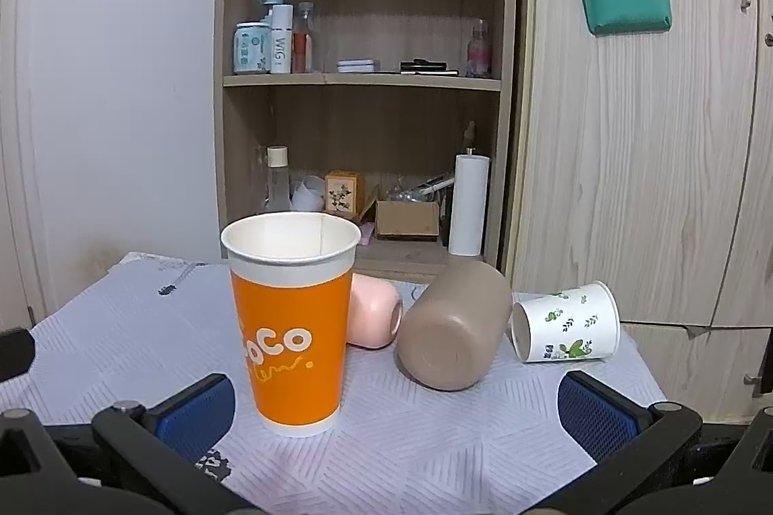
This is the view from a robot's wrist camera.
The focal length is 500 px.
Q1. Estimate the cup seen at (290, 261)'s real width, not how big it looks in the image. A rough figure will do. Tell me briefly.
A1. 67 mm, roughly.

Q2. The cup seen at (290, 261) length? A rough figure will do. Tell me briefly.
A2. 148 mm.

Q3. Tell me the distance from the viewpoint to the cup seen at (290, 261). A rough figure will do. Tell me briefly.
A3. Estimated at 267 mm.

